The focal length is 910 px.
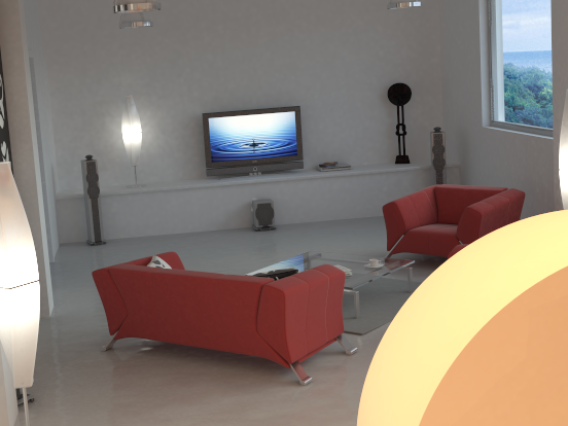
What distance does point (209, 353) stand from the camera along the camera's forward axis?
284 inches

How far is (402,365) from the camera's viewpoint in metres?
2.72

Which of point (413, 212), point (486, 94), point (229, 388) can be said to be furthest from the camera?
point (486, 94)

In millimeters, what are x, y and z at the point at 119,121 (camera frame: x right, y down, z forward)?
(-2278, -1266, 12513)

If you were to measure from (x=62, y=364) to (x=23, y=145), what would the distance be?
2219mm

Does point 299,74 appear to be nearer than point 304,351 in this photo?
No

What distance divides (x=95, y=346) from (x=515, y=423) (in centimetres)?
550

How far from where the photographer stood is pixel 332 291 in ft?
22.6

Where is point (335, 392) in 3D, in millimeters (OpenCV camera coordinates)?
(347, 1217, 6272)

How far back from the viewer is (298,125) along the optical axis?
41.6ft

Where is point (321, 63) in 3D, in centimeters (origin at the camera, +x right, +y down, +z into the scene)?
(52, -210, 1284)

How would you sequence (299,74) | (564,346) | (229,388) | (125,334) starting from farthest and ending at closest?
(299,74) > (125,334) > (229,388) > (564,346)

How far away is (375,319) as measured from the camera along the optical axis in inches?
310

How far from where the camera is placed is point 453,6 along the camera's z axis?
1243 centimetres

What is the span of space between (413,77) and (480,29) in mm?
1664

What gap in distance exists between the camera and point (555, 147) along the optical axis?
9.40 metres

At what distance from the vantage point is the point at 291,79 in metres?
12.8

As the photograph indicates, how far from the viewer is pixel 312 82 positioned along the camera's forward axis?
42.2ft

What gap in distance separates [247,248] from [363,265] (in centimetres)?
274

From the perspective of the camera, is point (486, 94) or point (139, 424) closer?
point (139, 424)

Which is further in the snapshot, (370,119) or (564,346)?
(370,119)

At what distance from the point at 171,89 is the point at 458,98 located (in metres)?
3.90

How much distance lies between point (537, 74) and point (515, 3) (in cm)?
99
